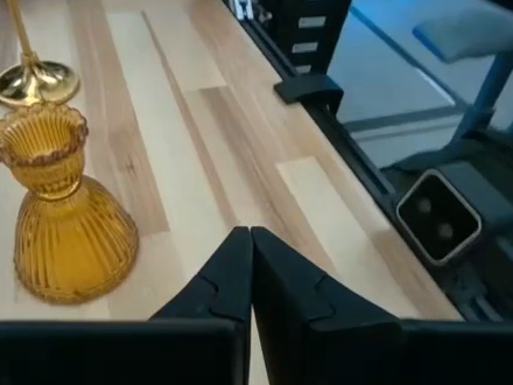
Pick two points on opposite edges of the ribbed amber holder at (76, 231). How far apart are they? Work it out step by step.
True span ≈ 10.7 cm
Edge pixels: (44, 103), (87, 299)
Apparent span = sqrt((87 - 44)^2 + (299 - 103)^2) = 201 px
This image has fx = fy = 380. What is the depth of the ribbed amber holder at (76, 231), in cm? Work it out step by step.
Depth = focal length * true span / apparent span = 380 * 10.7 / 201 = 20.2 cm
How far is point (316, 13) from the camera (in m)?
0.603
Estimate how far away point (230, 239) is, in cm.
9.7
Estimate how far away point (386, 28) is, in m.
2.442
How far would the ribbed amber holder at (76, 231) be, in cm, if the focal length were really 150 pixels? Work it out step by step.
Depth = focal length * true span / apparent span = 150 * 10.7 / 201 = 8.0 cm
